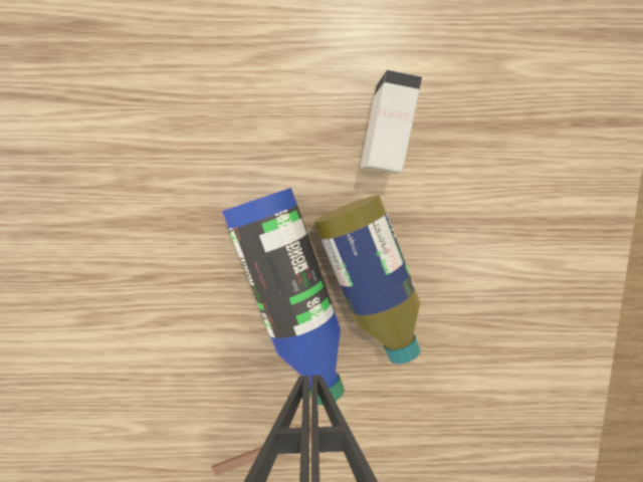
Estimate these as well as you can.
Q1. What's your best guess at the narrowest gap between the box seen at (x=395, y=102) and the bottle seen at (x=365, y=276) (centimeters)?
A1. About 2.0 cm

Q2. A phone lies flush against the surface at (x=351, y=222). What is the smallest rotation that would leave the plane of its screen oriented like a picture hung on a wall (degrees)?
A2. About 86 deg

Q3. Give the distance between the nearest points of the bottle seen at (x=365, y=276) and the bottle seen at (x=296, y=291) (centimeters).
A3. About 0.8 cm

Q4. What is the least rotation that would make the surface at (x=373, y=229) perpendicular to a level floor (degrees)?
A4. About 66 deg

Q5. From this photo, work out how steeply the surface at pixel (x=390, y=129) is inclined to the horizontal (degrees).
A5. About 0 deg

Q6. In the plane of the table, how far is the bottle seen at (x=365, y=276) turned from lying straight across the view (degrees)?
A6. About 68 deg

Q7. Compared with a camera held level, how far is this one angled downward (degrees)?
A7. About 80 deg

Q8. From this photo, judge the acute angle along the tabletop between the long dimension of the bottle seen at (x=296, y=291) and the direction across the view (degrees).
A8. About 71 deg

